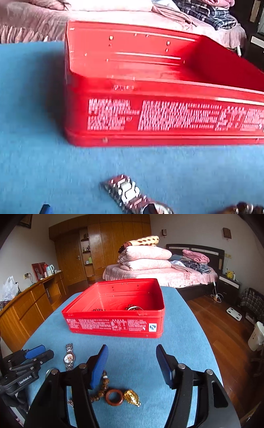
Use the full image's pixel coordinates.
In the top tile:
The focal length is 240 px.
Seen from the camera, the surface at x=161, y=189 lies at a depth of 18.1cm.
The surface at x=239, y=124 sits 23.8cm from the camera.
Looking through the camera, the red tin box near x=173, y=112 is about 21.0cm away.
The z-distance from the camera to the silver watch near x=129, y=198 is 16.3cm.
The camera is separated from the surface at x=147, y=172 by 19.5cm.
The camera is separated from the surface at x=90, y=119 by 19.5cm.
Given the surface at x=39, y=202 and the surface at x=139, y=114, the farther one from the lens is the surface at x=139, y=114.
